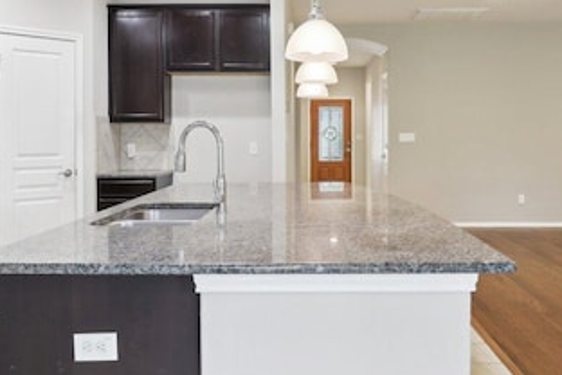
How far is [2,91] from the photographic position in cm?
421

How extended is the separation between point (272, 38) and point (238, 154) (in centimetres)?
116

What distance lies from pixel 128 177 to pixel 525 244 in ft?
13.8

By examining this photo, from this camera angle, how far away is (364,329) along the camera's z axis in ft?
4.89

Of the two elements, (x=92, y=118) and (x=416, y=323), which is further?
(x=92, y=118)

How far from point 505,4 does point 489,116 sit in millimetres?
1589

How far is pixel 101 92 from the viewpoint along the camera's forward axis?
4.83 m

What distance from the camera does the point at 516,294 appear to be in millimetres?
4217

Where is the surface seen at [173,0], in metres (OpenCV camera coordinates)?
(-0.99, -1.74, 5.06)

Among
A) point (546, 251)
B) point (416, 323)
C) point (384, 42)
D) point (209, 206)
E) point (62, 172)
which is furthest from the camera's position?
point (384, 42)

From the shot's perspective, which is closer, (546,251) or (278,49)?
(278,49)

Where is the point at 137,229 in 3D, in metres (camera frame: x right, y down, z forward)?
(-0.48, 0.14, 1.91)

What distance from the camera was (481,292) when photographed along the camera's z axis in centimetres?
431

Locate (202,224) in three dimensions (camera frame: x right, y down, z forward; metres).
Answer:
(-0.28, 0.12, 2.01)

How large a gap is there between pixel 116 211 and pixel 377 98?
20.0 feet

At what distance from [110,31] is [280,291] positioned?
4.10m

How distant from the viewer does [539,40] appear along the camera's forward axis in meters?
6.89

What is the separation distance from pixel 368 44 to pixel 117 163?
11.7ft

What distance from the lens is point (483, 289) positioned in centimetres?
439

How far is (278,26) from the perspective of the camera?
4.63 m

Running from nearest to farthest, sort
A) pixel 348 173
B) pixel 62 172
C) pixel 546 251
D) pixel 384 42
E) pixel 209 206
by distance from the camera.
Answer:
pixel 209 206
pixel 62 172
pixel 546 251
pixel 384 42
pixel 348 173

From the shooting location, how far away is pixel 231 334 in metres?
1.52

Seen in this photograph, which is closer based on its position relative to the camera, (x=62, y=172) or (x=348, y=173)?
(x=62, y=172)
